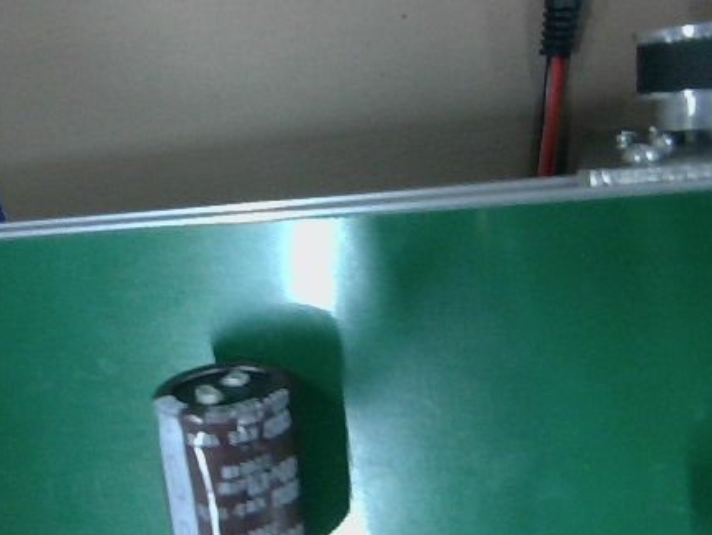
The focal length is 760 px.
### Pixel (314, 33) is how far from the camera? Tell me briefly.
It's roughly 0.225m from the lens.

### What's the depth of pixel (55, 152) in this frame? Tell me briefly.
Depth: 0.260m.

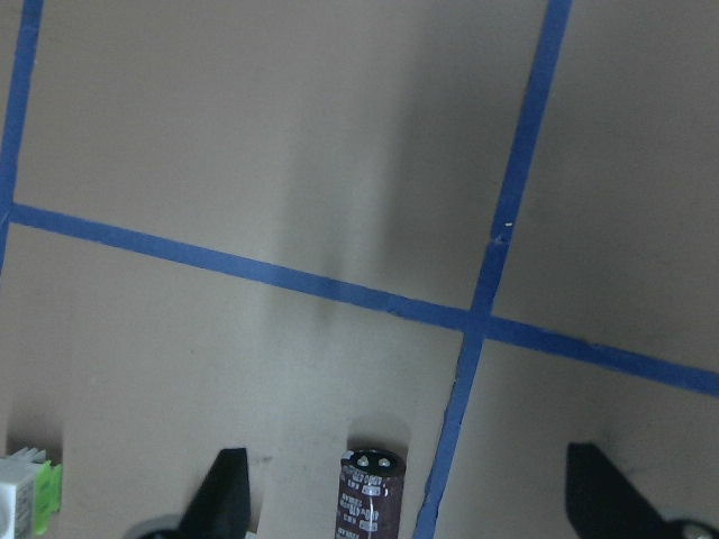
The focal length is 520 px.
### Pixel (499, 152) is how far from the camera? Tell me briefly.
It's roughly 0.234m from the lens.

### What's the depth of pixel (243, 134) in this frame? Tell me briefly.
Depth: 0.243m.

